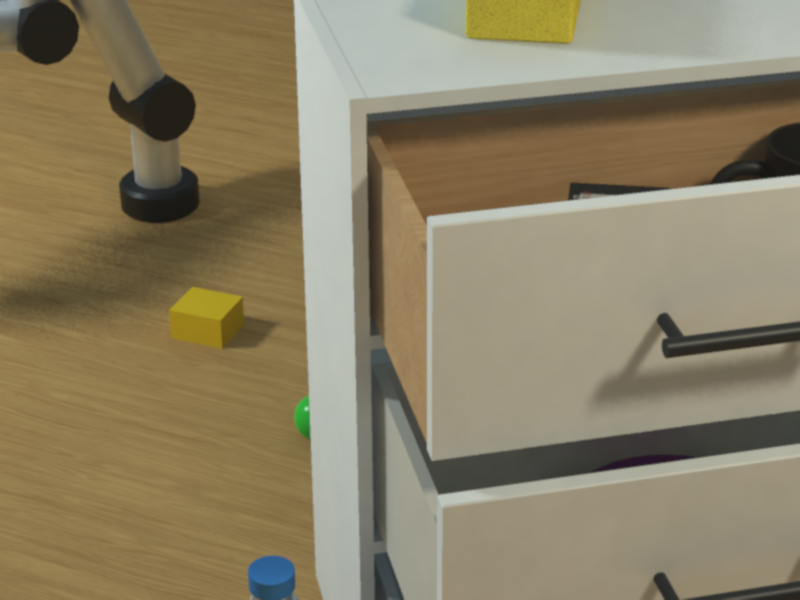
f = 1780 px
additional distance the block located at <206, 317> beyond point <514, 359> (centimeters): 76.0
distance from camera to point <378, 171> (centimeters): 106.6
farther of point <529, 119> and point <511, 344>: point <529, 119>
nearer of point <378, 464> and point <296, 510>: point <378, 464>
